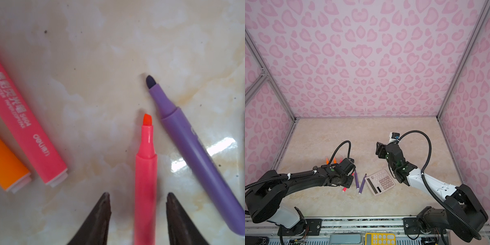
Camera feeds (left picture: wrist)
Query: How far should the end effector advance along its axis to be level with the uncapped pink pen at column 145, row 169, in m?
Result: 0.006 m
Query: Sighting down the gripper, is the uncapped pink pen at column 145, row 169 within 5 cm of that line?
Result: yes
